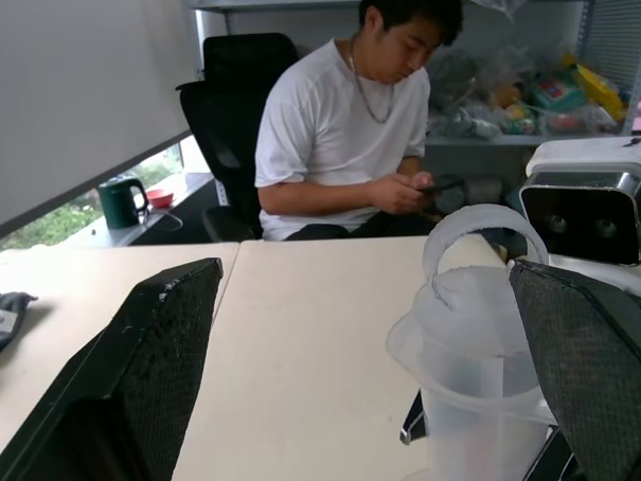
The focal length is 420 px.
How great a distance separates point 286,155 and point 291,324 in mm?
552

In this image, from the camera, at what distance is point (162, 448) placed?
6.8 cm

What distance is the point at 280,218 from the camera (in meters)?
1.024

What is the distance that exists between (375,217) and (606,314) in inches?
38.70

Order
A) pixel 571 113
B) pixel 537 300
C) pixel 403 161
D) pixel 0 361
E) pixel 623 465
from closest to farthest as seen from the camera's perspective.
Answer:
pixel 623 465, pixel 537 300, pixel 0 361, pixel 403 161, pixel 571 113

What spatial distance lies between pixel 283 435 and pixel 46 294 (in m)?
0.381

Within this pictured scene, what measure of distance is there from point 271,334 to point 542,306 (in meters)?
0.387

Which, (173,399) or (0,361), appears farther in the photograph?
(0,361)

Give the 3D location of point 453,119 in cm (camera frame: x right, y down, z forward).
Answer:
(44.7, -40.7, 139.7)

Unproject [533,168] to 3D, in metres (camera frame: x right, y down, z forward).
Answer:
(0.086, -0.029, 0.167)

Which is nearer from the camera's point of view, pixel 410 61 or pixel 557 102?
pixel 410 61

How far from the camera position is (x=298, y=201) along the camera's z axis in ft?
3.170

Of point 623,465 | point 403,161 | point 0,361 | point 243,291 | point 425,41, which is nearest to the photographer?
point 623,465

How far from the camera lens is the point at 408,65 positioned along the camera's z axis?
0.882 m

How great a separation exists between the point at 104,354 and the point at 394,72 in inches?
36.81

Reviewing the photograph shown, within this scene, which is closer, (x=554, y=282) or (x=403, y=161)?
(x=554, y=282)

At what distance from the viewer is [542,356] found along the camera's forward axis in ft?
0.284

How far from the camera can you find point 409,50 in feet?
2.816

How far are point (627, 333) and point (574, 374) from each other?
0.016m

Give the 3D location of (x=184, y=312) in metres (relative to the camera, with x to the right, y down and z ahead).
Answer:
(-0.026, 0.014, 0.079)

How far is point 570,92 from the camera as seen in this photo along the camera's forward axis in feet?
4.523

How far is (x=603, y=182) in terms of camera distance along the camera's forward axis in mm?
147

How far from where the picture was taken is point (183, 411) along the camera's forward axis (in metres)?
0.076
